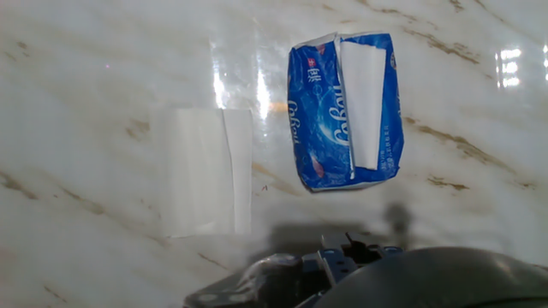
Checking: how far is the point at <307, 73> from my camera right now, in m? Approx. 0.377 meters.
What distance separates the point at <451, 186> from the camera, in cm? Approx. 41.8 centimeters.
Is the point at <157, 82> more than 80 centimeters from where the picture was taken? No.
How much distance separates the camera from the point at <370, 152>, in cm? Approx. 36.5 centimeters.
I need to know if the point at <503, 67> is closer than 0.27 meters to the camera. No.
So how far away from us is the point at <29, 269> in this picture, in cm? Approx. 40.3 centimeters.
